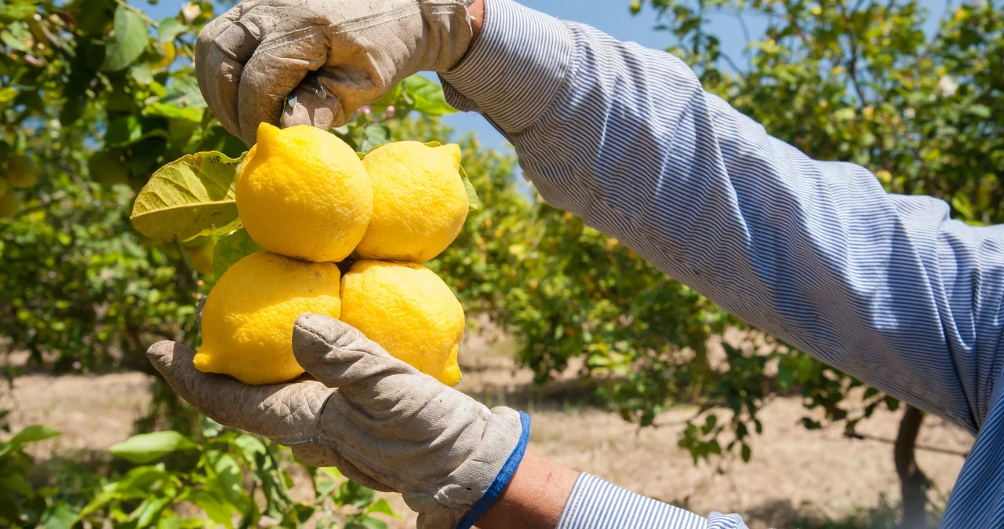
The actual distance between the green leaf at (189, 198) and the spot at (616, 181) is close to 30.5 cm.
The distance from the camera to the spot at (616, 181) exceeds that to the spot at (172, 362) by 17.8 cm.
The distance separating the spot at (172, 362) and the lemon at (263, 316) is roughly 7.2 cm.
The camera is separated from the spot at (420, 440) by 45.4 cm.
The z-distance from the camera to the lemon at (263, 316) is 46.2 cm.
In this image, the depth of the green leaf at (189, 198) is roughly 49.4 cm.
